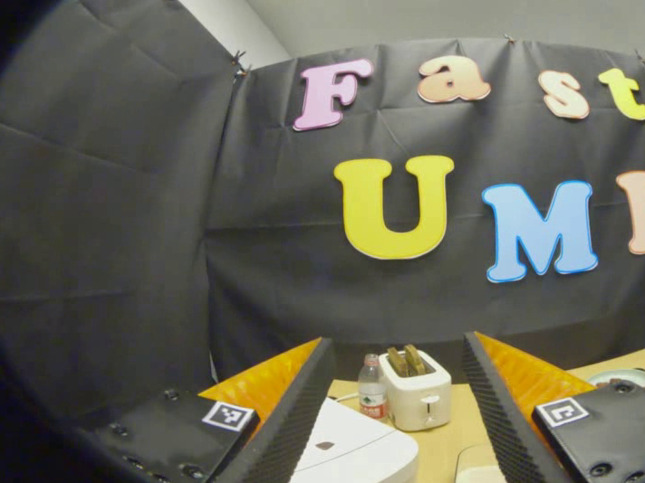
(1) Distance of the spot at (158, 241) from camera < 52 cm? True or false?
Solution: false
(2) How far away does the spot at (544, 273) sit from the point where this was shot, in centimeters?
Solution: 64.2 cm
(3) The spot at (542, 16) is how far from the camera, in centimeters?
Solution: 104.5 cm
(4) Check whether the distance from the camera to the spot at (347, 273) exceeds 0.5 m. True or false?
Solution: true
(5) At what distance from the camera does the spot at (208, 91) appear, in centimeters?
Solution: 103.2 cm
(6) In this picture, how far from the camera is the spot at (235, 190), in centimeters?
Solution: 105.3 cm
